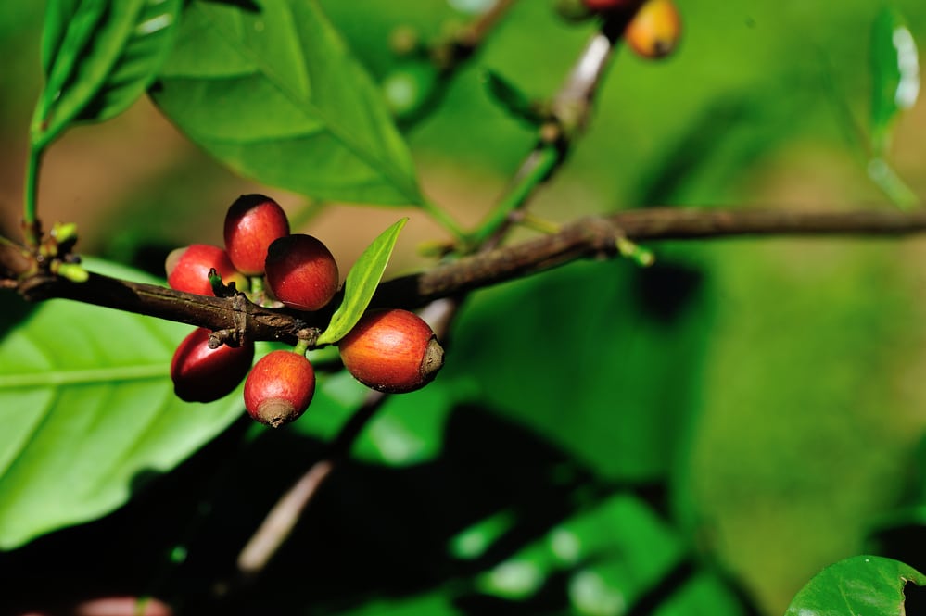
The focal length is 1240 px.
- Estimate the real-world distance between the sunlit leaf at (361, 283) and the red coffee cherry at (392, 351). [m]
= 0.010
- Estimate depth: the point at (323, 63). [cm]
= 22.6
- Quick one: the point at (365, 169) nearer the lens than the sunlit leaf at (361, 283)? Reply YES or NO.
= NO
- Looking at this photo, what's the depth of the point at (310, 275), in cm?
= 17.6
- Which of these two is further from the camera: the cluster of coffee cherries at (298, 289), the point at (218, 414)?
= point at (218, 414)
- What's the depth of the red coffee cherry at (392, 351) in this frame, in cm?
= 17.5
